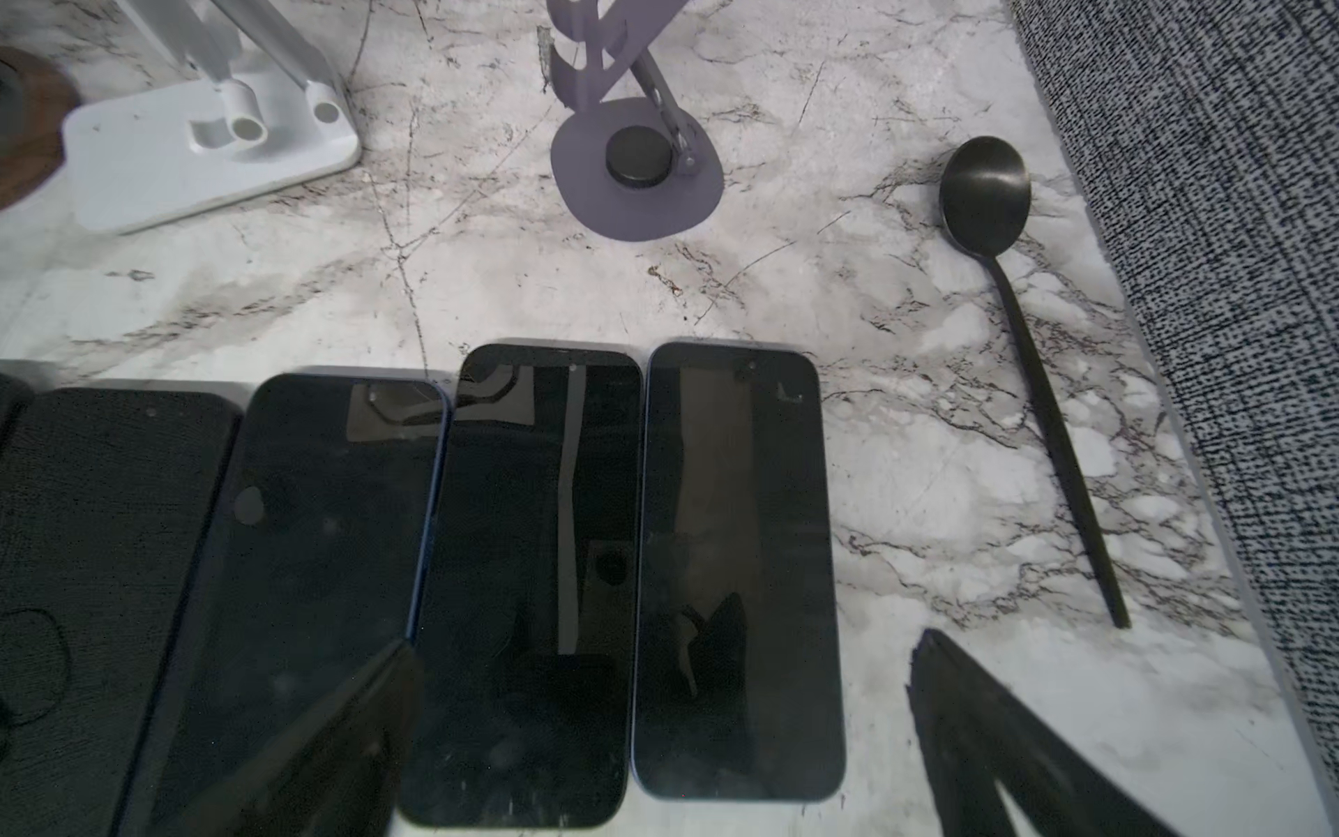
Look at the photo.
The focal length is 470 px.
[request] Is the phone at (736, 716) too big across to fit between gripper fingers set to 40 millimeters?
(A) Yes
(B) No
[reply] A
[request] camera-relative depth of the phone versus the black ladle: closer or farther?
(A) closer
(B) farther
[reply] A
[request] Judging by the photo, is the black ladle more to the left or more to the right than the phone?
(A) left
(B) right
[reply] B
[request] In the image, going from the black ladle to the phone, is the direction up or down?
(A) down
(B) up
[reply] A
